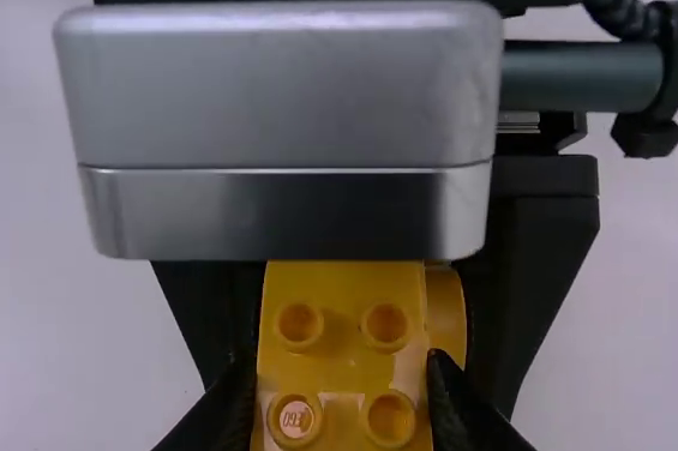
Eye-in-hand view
Vertical misalignment, gripper frame, to the yellow block seen at (342, 370): how much and which way? In millimeters, please.
10 millimetres up
